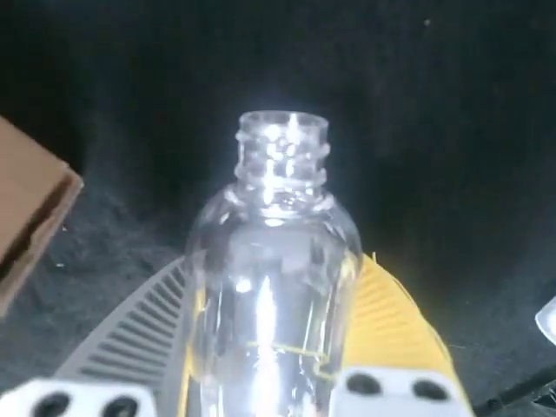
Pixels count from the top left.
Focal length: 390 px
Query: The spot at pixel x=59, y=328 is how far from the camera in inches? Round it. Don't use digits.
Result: Five inches
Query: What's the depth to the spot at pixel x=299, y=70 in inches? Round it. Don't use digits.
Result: Four inches
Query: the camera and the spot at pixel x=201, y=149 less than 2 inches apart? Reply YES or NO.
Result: NO
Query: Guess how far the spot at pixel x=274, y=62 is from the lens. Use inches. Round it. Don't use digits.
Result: Four inches
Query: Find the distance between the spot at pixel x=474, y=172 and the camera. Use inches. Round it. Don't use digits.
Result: Four inches
